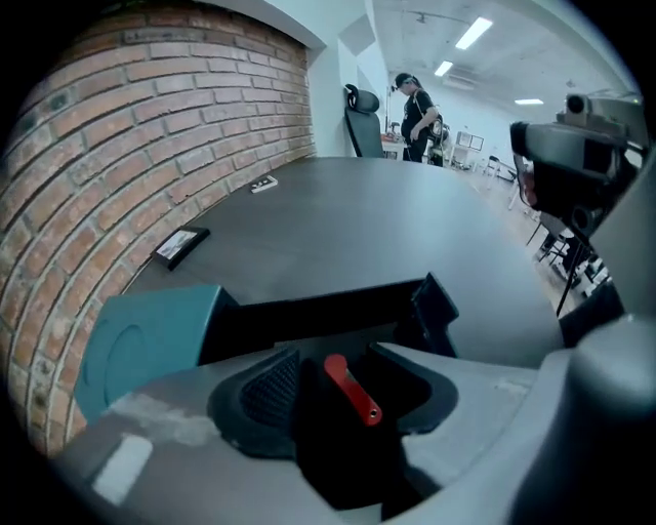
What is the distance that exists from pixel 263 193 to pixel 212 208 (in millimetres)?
162

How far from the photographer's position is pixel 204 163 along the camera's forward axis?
31.4 cm

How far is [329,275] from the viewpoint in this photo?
0.598 ft

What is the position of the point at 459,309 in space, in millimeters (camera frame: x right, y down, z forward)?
(143, 49, 138)

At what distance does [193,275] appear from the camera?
19.8 centimetres

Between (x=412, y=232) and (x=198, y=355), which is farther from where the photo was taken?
(x=412, y=232)

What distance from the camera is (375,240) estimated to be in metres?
0.221

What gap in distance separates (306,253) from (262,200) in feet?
0.818

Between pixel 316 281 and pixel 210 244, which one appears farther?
pixel 210 244

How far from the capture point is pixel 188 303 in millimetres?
87

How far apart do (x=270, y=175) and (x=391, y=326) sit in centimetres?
56.7

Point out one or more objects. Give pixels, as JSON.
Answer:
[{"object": "utility knife", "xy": [354, 391]}]

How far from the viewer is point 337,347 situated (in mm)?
132

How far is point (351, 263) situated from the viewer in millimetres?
193

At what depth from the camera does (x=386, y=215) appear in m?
0.266

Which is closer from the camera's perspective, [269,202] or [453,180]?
[269,202]

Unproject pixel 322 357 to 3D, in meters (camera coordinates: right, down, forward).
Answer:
(-0.007, 0.083, 0.127)

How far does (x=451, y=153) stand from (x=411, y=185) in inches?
165.54
